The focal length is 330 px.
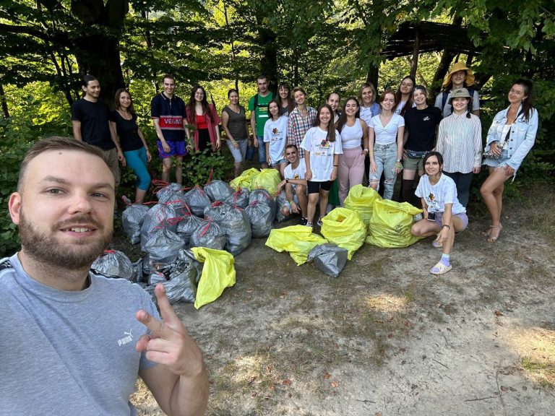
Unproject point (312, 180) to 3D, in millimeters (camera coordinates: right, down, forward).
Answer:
(487, -377, 4621)

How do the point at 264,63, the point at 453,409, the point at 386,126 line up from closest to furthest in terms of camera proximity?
the point at 453,409
the point at 386,126
the point at 264,63

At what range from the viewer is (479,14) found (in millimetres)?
3354

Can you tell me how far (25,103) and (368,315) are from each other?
6772 millimetres

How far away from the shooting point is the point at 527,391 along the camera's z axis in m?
2.37

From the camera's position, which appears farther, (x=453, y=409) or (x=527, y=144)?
(x=527, y=144)

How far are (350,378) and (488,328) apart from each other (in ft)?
4.61

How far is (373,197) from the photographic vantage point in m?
4.47

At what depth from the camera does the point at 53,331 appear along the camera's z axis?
0.95 m

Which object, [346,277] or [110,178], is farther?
[346,277]

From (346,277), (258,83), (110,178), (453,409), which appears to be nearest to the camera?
(110,178)

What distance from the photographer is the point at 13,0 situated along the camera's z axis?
4.86m

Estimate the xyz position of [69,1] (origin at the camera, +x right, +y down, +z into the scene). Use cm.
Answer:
(-462, -459, 736)

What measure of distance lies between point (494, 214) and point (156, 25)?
7.11 m

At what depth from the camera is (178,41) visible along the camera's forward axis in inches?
294

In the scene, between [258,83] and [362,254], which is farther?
[258,83]

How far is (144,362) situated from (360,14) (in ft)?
20.3

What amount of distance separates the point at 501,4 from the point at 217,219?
13.5 ft

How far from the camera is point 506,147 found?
13.3 feet

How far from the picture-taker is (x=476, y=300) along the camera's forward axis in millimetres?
3289

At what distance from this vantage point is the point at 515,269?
3766 millimetres

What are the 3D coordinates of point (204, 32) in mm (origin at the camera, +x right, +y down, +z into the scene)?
(-1670, -3991, 7566)

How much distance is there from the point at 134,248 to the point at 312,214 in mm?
2496
